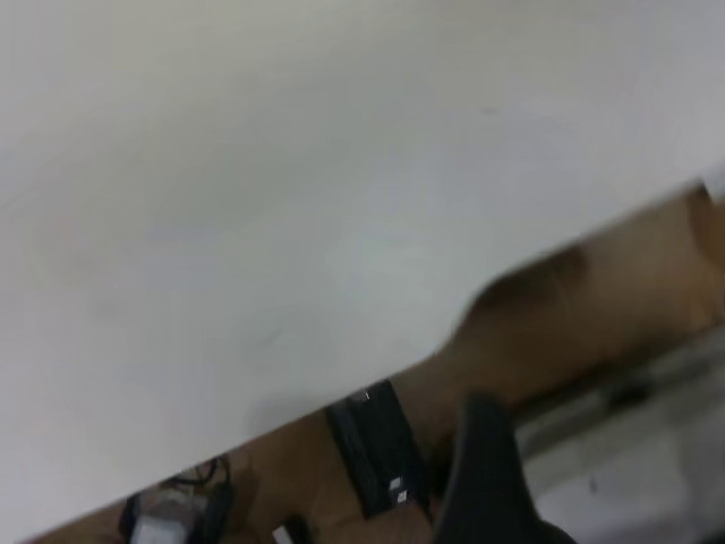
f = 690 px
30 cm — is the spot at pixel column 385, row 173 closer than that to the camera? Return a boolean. False
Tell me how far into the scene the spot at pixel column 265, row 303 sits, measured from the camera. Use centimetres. 38.7
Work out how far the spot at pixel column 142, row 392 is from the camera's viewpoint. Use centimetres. 37.9
